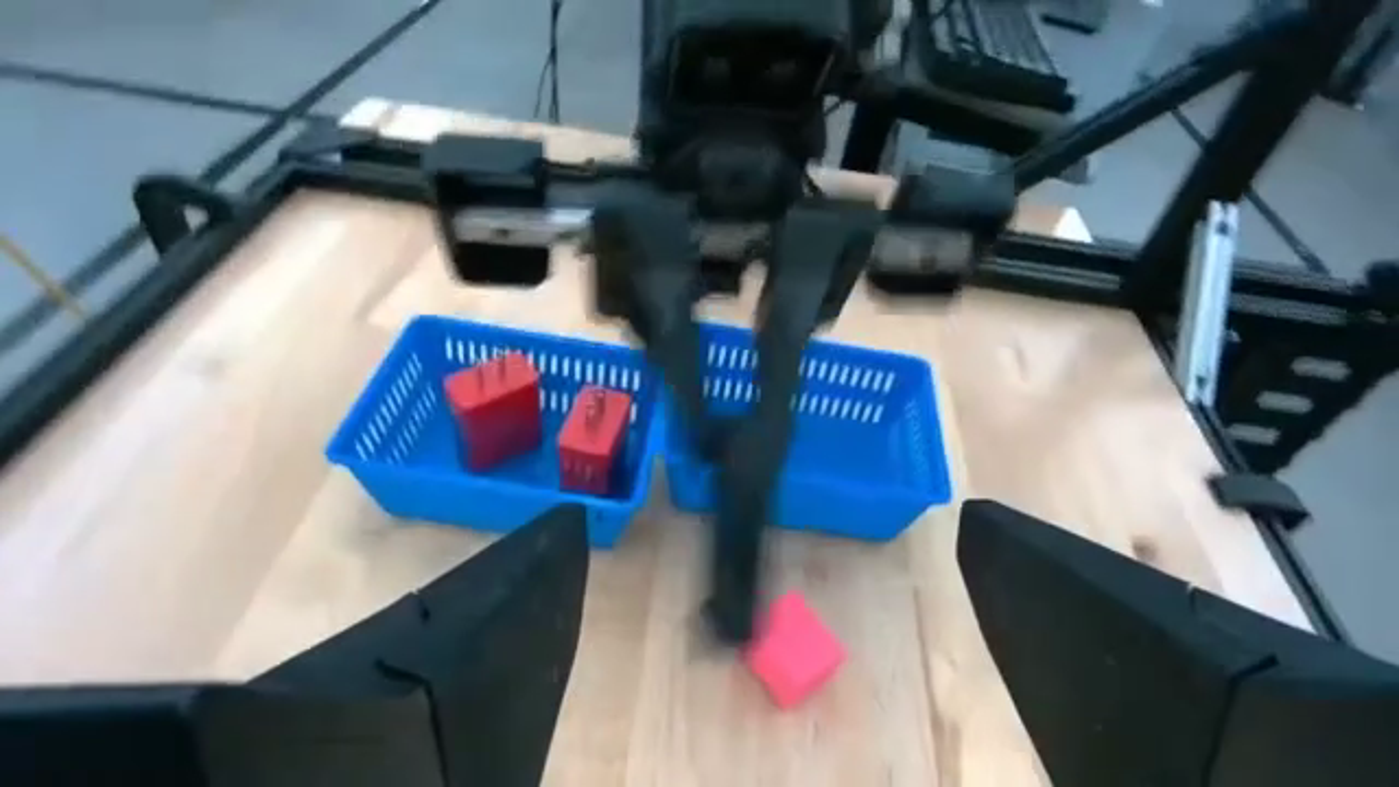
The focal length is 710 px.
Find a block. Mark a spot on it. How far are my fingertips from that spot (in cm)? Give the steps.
Where the fingertips would meet: at (771, 524), depth ≈ 11.0 cm
Block: at (794, 656), depth ≈ 31.6 cm
Forward = object depth - fingertip depth = 31.6 - 11.0 = 20.6 cm
Right of the fingertips ≈ 3.0 cm
Down from the fingertips ≈ 9.5 cm
Total distance = sqrt(forward^2 + right^2 + down^2) = sqrt(20.6^2 + 3.0^2 + 9.5^2) = 22.9 cm
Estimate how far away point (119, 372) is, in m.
0.424
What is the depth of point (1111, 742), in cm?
7.3
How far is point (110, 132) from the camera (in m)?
2.196
